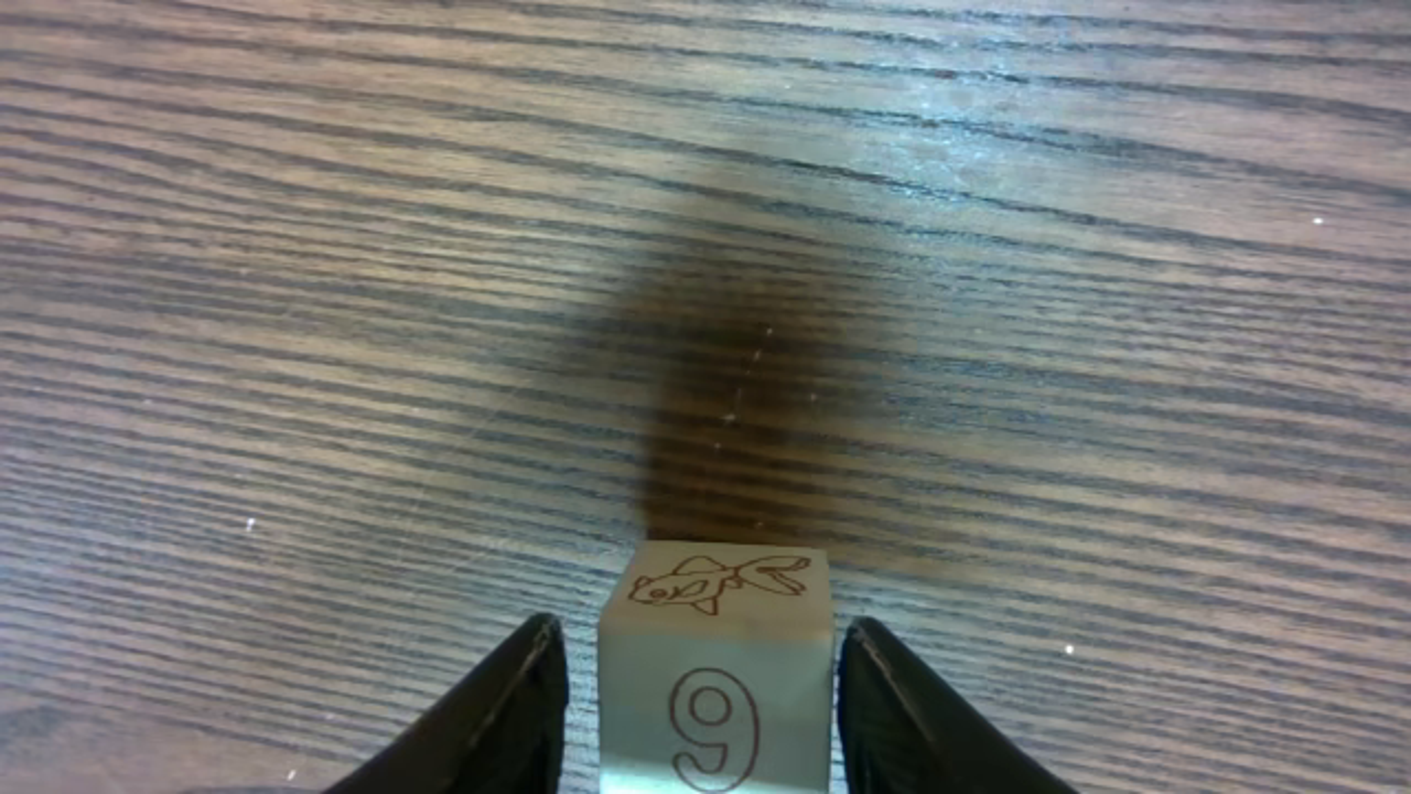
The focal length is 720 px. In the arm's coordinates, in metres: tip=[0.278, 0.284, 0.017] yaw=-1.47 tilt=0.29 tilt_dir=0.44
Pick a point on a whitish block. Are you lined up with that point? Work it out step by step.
Whitish block: pixel (717, 614)
Going straight down, the gripper lands at: (697, 656)
Offset right in the picture ~ 0.003 m
Offset up in the picture ~ 0.006 m
Picture right, in the arm's axes = (cos(yaw), sin(yaw)) = (cos(-1.47), sin(-1.47)) = (0.101, -0.995)
Picture up, in the arm's axes = (-sin(yaw), cos(yaw)) = (0.995, 0.101)
Move = offset right * picture right + offset up * picture up = 0.003 * (0.101, -0.995) + 0.006 * (0.995, 0.101) = (0.006, -0.002) m
Goal = tip + move = (0.278, 0.284) + (0.006, -0.002) = (0.284, 0.282) m
Distance to move = sqrt(0.006**2 + (-0.002)**2) = 0.006 m
Lined up (within 0.02 m)? 0.006 < 0.02, so yes
